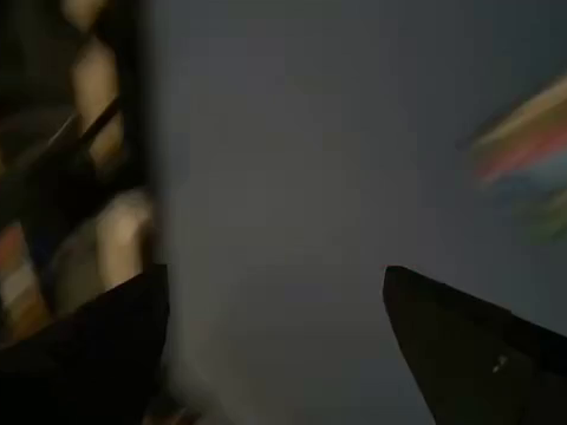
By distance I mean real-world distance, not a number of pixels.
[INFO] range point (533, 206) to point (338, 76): 13.0cm
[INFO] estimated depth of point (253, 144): 31.4cm
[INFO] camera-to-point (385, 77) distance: 22.6cm
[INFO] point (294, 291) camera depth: 33.2cm
